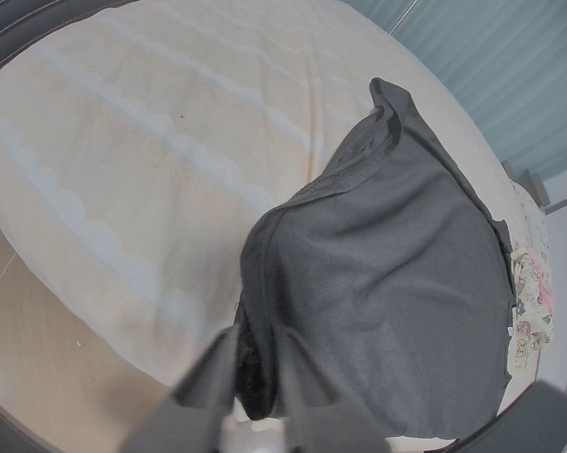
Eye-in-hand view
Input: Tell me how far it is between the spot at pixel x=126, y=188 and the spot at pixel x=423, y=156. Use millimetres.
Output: Estimated: 330 mm.
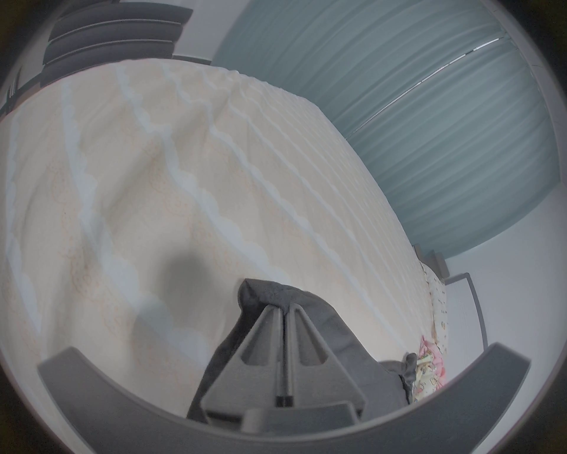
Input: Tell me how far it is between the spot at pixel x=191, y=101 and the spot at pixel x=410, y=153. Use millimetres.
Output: Estimated: 1458 mm.
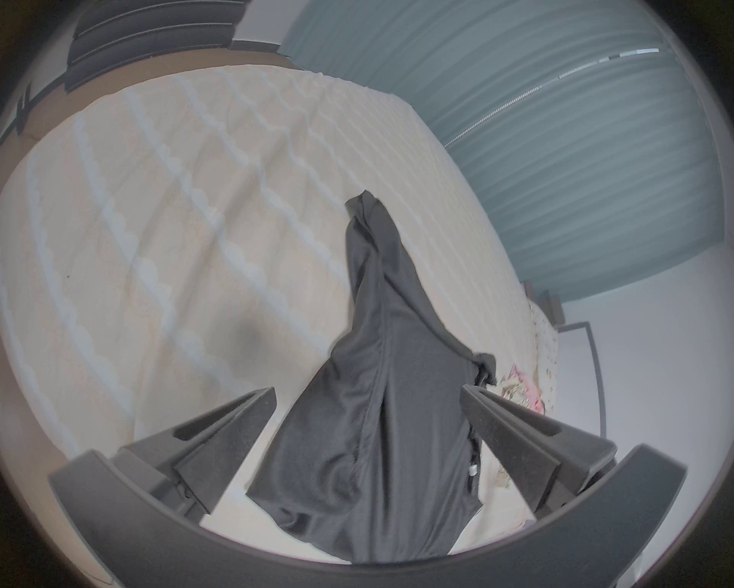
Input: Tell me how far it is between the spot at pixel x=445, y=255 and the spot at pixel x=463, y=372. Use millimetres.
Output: Estimated: 245 mm.
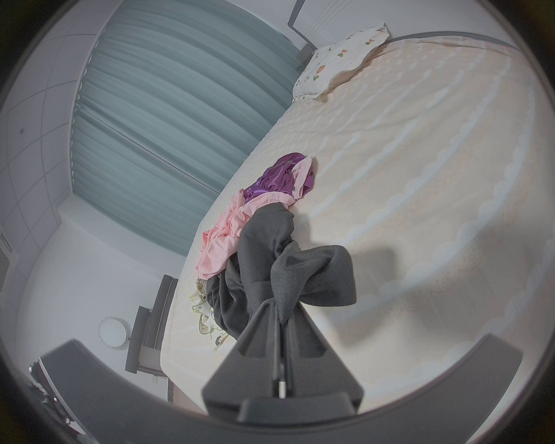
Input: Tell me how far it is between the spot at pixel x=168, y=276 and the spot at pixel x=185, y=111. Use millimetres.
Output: Estimated: 2436 mm.
